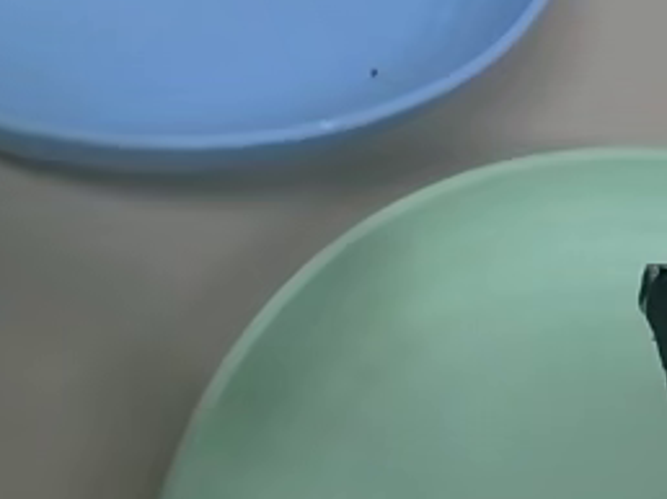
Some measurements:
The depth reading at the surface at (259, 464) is 6.2 inches.
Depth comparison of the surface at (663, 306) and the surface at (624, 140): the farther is the surface at (624, 140).
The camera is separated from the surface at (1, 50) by 7.8 inches.
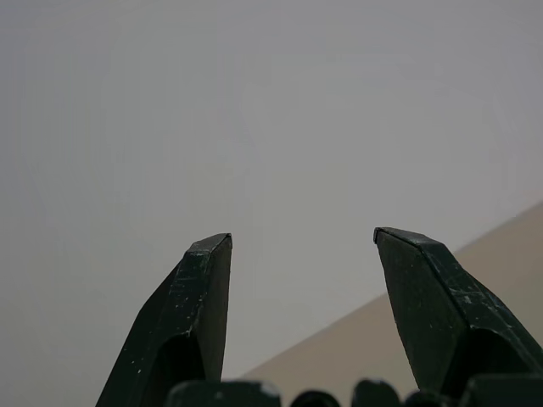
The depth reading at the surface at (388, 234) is 3.8 inches.
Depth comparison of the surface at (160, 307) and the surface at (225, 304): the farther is the surface at (225, 304).
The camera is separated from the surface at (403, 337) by 3.4 inches.
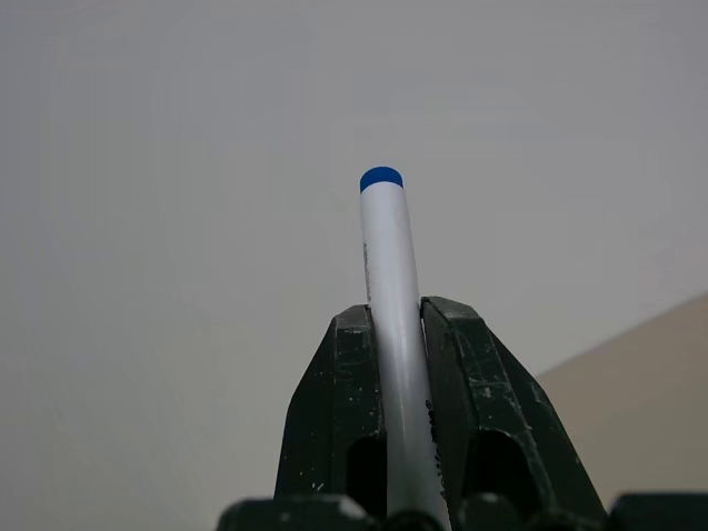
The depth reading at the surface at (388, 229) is 4.3 inches.
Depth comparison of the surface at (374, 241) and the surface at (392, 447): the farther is the surface at (374, 241).
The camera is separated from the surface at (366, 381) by 2.7 inches.
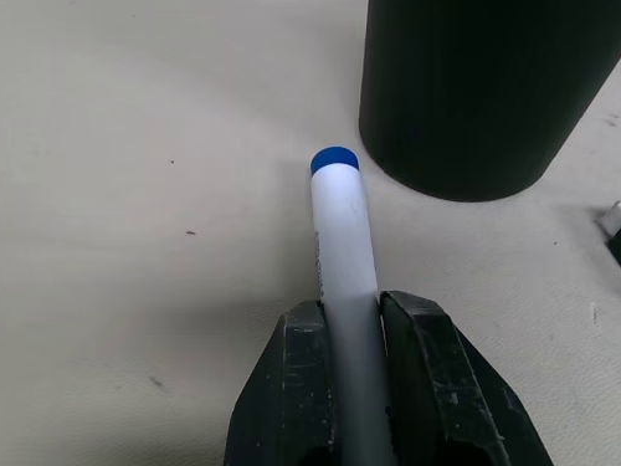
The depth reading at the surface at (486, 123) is 4.6 inches.
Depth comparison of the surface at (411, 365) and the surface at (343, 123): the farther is the surface at (343, 123).
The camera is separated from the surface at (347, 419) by 3.3 inches.
